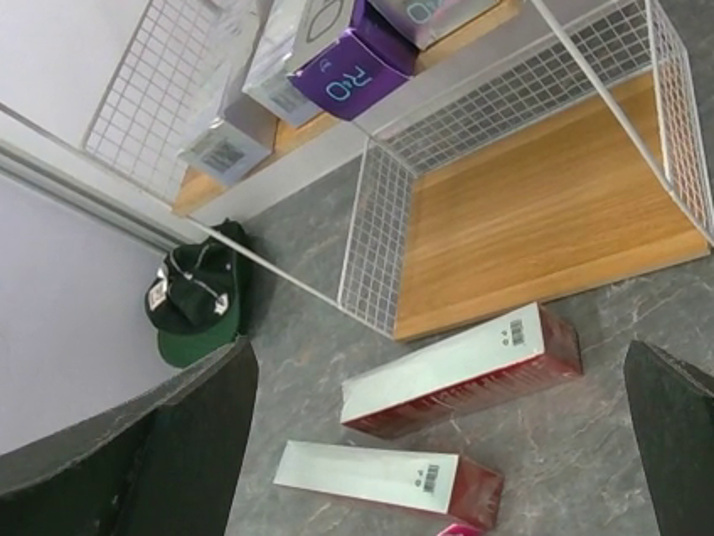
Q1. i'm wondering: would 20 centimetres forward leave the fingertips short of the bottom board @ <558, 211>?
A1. Yes

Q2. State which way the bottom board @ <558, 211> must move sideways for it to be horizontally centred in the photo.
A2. left

